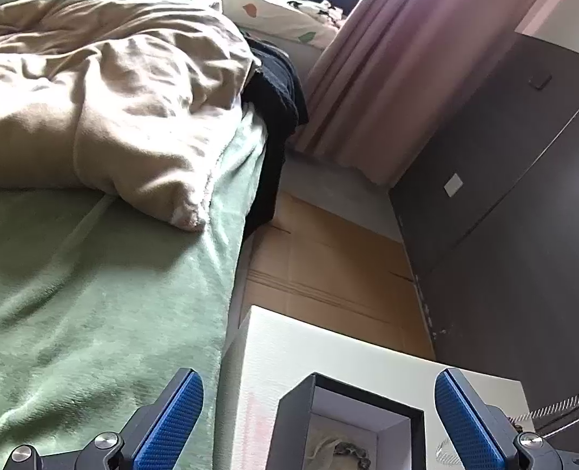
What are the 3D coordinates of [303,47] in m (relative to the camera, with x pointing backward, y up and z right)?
(-1.353, 0.861, 0.045)

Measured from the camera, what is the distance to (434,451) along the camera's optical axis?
0.847 feet

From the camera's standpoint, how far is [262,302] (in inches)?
35.13

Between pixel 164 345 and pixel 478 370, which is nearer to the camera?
pixel 164 345

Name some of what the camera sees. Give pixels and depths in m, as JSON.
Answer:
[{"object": "box", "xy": [342, 467], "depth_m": 0.209}]

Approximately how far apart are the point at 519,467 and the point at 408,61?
1538mm

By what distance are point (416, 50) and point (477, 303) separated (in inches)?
42.45

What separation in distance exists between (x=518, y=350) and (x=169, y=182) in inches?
36.25

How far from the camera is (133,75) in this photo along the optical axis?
0.37m

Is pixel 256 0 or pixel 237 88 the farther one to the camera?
pixel 256 0

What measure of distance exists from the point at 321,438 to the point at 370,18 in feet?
4.75

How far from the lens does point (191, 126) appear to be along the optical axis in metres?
0.45

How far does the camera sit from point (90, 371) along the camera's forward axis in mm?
187

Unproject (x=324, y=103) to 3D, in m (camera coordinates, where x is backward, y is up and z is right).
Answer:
(-1.396, 0.588, 0.146)

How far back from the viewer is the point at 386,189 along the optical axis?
69.15 inches

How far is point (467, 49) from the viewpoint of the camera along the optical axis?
1164 millimetres

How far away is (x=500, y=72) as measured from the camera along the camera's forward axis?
3.812ft
